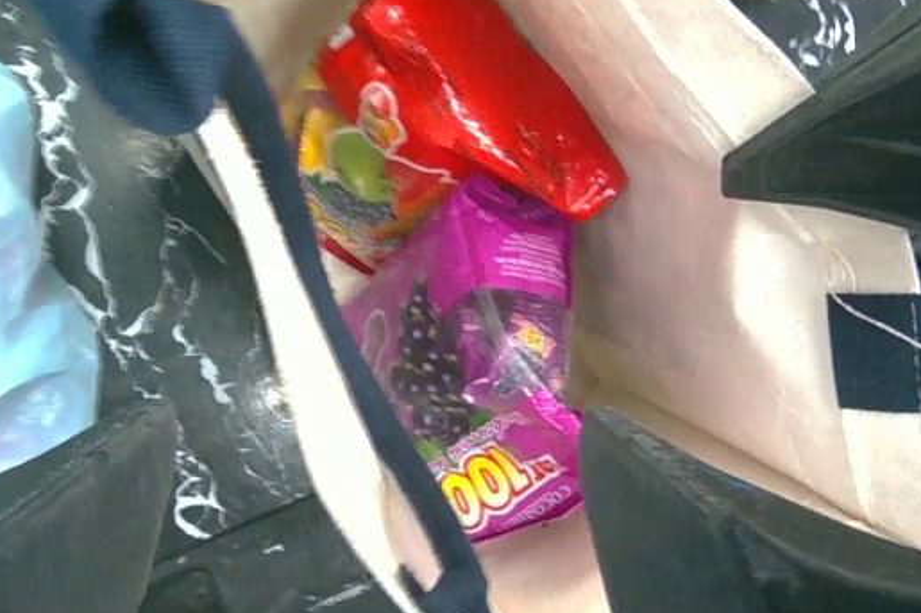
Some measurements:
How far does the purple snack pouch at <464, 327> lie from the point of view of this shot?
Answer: Maybe 338 millimetres.
